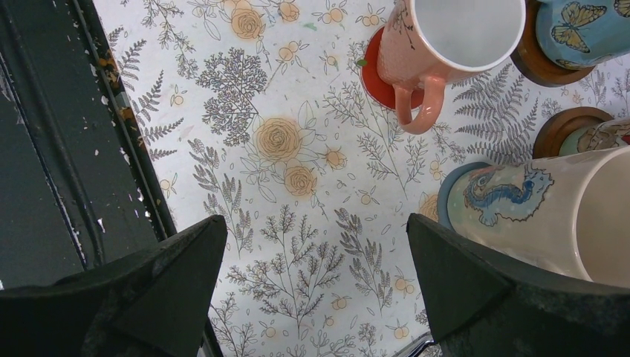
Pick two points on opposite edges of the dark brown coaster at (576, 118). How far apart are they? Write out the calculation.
Physical span ≈ 8.0 cm
Edge pixels: (533, 150), (596, 108)
Span in the image = √((596 - 533)² + (150 - 108)²) = 76 px
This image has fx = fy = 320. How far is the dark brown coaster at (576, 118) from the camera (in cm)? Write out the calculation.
Distance = focal length × physical span / span in the image = 320 × 8.0 / 76 = 33.7 cm
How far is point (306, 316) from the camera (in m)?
0.29
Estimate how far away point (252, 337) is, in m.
0.28
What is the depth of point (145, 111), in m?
0.27
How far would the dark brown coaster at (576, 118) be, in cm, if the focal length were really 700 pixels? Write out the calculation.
Distance = focal length × physical span / span in the image = 700 × 8.0 / 76 = 73.7 cm
